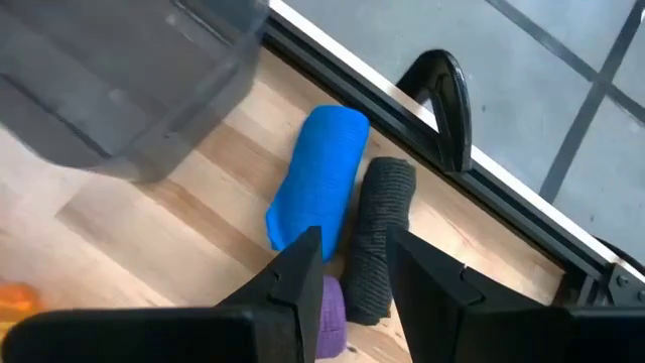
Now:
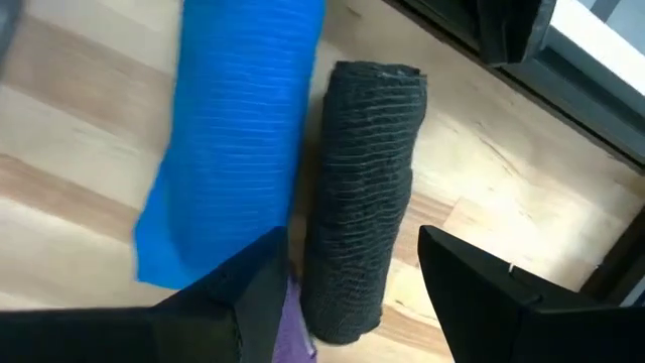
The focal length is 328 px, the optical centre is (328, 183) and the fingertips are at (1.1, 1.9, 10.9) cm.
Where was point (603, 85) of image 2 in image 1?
[506, 192]
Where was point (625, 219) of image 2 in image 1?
[549, 292]
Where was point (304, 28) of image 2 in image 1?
[358, 140]
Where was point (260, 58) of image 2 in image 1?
[337, 147]
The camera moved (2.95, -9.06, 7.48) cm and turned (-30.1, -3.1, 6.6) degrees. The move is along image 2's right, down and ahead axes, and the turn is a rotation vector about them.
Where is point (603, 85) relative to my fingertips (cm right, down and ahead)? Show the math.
Match in image 1: (506, 192)
Lens distortion: small
With the camera's turn undone = (506, 192) rotated by (30.1, 3.1, -6.6) degrees = (550, -26)
Disparity in y = -26 − 85 = -111 px
Pixels from centre = -26 − 183 = -209 px
Depth = (focal length × move down − pixels from centre × move ahead) ÷ disparity = (328 × (-9.06) − (-209) × 7.48) ÷ (-111) = (-2971.68 − (-1563.32)) ÷ (-111) = -1408.36 ÷ (-111) = 12.7 cm
Right of the camera ≈ 10.8 cm
Down from the camera ≈ -3.9 cm
From the fingertips = (right, down, depth) − fingertips = (10.8, -3.9, 12.7) − (1.1, 1.9, 10.9) = (9.7, -5.8, 1.8) cm
Would the fingertips close on that exact spot? no
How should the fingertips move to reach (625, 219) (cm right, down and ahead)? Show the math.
Match in image 1: (549, 292)
Lens distortion: small
With the camera's turn undone = (549, 292) rotated by (30.1, 3.1, -6.6) degrees = (574, 88)
Disparity in y = 88 − 219 = -131 px
Pixels from centre = 88 − 183 = -95 px
Depth = (focal length × move down − pixels from centre × move ahead) ÷ disparity = (328 × (-9.06) − (-95) × 7.48) ÷ (-131) = (-2971.68 − (-710.6)) ÷ (-131) = -2261.08 ÷ (-131) = 17.3 cm
Right of the camera = (x − centre x) × depth ÷ focal length = (625 − 328) × 17.3 ÷ 328 = 15.7 cm
Down from the camera = (y − centre y) × depth ÷ focal length = (219 − 183) × 17.3 ÷ 328 = 1.9 cm
From the fingertips = (right, down, depth) − fingertips = (15.7, 1.9, 17.3) − (1.1, 1.9, 10.9) = (14.6, 0.0, 6.4) cm
Would the fingertips close on that exact spot? no
